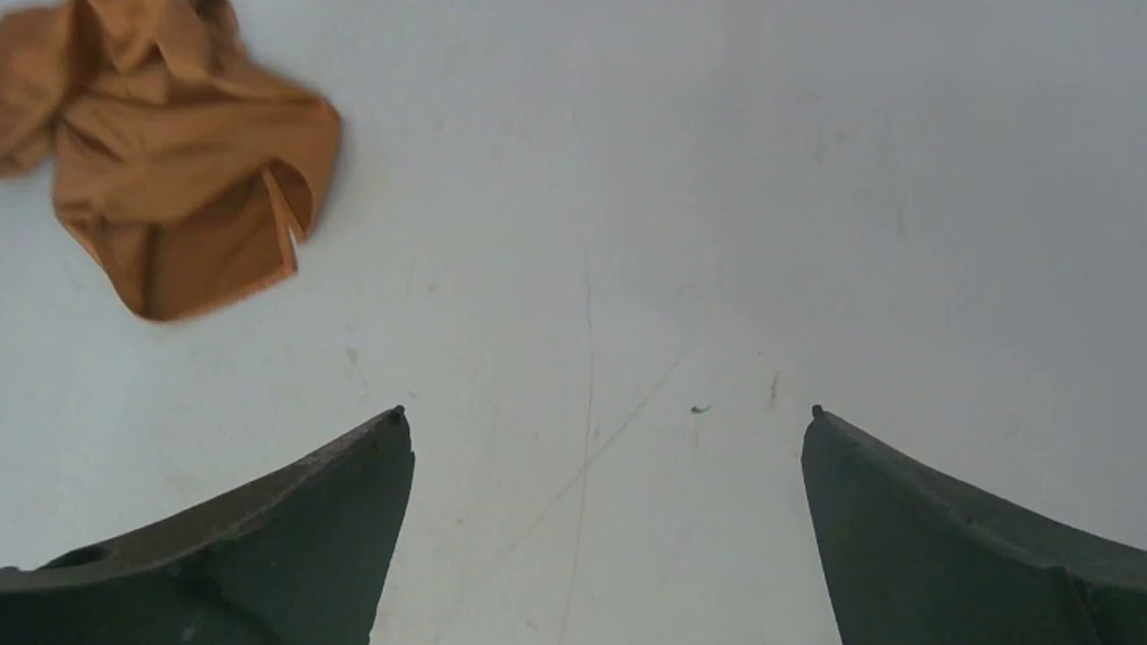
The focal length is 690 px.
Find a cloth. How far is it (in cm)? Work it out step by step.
Location: (193, 140)
Edges: (69, 229), (240, 43)
Apparent size = √((240 − 69)² + (229 − 43)²) = 253 px
Real size ≈ 19.9 cm
Distance from the camera = focal length × real size / apparent size = 690 × 19.9 / 253 = 54.3 cm
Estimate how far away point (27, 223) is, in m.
0.548
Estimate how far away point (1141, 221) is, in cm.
41.2
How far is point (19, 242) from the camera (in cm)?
54.4
